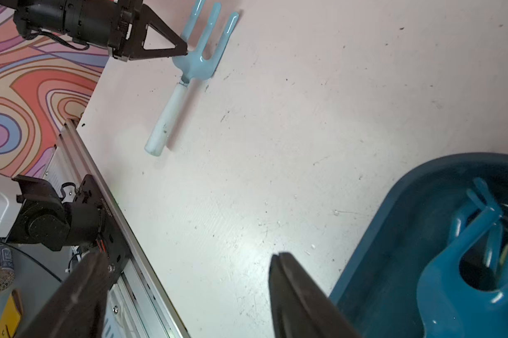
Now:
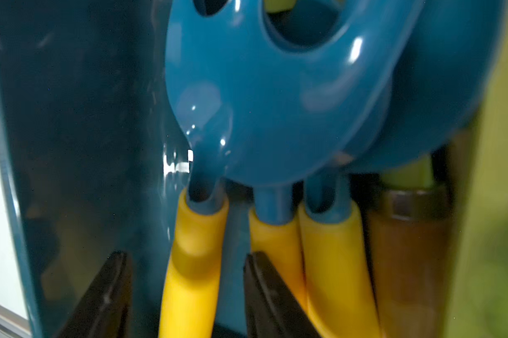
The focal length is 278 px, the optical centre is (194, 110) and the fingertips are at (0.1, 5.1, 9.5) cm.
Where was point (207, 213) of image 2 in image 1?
out of view
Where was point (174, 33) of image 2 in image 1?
[434, 271]
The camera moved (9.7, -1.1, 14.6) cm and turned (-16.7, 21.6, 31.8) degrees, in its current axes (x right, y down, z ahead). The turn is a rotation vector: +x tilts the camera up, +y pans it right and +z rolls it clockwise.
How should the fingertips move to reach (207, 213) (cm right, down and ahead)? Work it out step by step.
Same point in image 1: out of view, so can't triangulate
Depth ≈ 8.8 cm
Right of the camera ≈ 0.4 cm
Down from the camera ≈ 3.0 cm
Offset = (right, down, depth) - fingertips = (0.4, 3.0, 8.8) - (0.1, 5.1, 9.5) = (0.3, -2.1, -0.7) cm
Is that point where the fingertips would close? no
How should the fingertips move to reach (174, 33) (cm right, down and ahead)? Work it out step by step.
Same point in image 1: (434, 271)
Lens distortion: small
With the camera's turn undone = (434, 271) rotated by (16.7, -21.6, -31.8) degrees = (302, 73)
Shift in x = 302 - 174 = 128 px
Pixels from centre = 302 - 194 = 108 px
Depth = (focal length * move right - pixels from centre * move ahead) / shift = (278 * 9.7 - 108 * 14.6) / 128 = (2696.6 - 1576.8) / 128 = 1119.8 / 128 = 8.7 cm
Right of the camera = (x - centre x) * depth / focal length = (174 - 194) * 8.7 / 278 = -0.6 cm
Down from the camera = (y - centre y) * depth / focal length = (33 - 110) * 8.7 / 278 = -2.4 cm
Offset = (right, down, depth) - fingertips = (-0.6, -2.4, 8.7) - (0.1, 5.1, 9.5) = (-0.7, -7.5, -0.8) cm
Is that point where the fingertips would close? no
